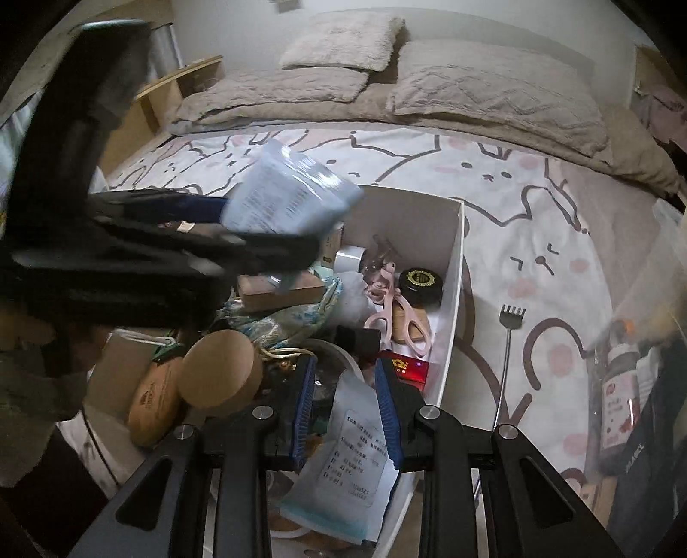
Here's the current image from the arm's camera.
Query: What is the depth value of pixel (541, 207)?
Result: Roughly 34.7 cm.
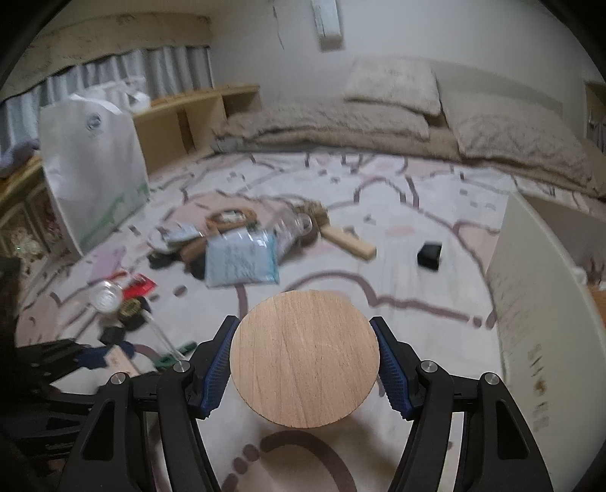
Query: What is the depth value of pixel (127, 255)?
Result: Roughly 35.4 cm.
